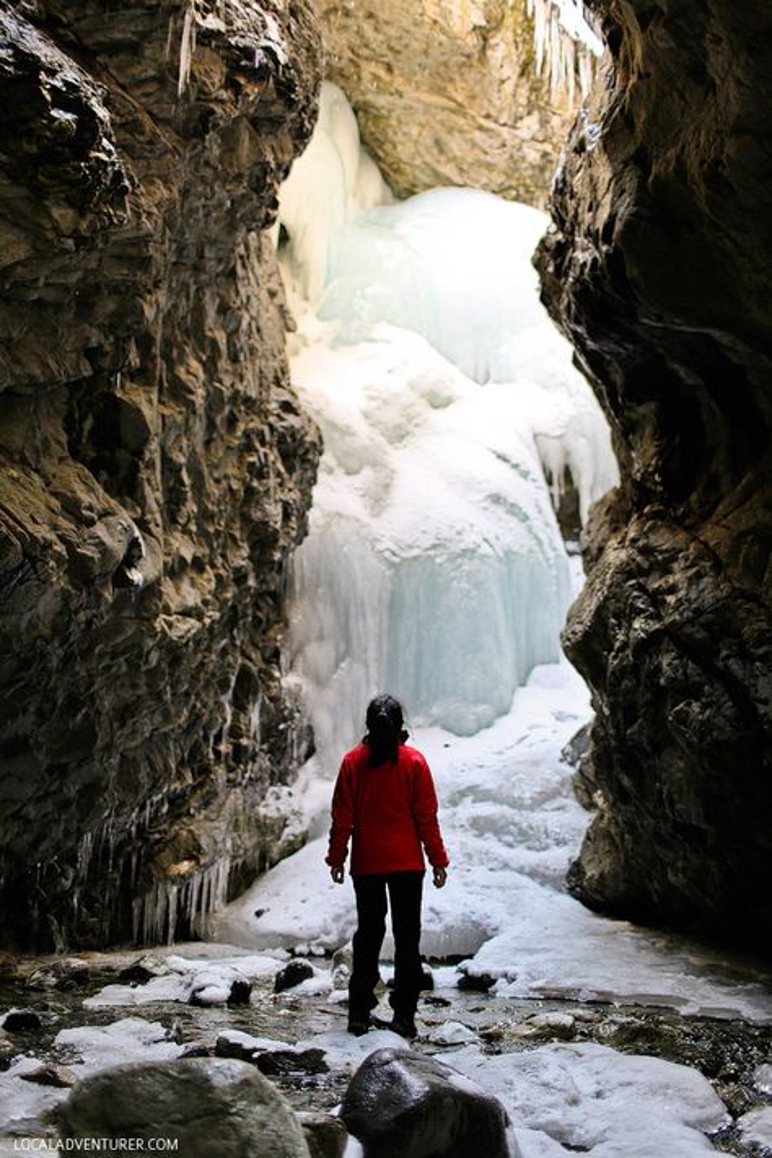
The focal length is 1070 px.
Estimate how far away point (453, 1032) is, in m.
4.289
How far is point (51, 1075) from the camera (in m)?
3.113
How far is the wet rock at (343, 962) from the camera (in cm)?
620.9
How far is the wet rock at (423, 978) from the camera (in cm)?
586.7
